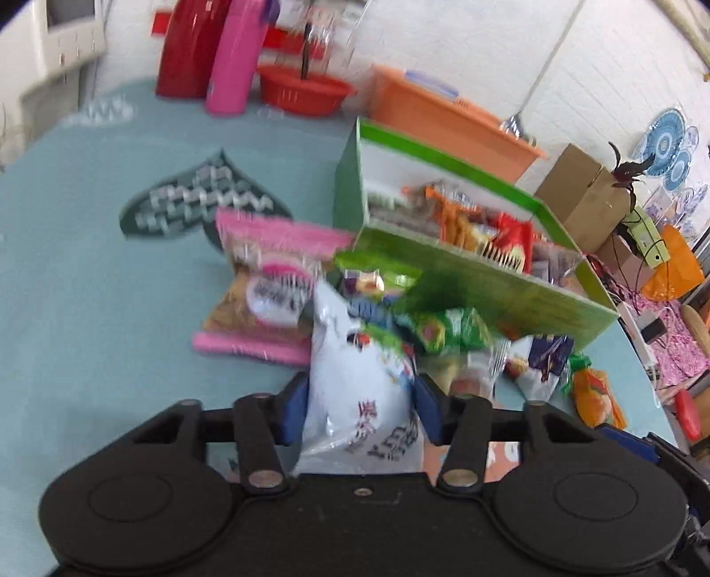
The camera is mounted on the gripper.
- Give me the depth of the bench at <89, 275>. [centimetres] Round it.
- 16 cm.
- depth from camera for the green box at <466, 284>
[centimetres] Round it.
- 21 cm.
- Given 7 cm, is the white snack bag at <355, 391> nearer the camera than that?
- No.
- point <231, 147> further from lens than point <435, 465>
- Yes.
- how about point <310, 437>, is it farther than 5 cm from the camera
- Yes.
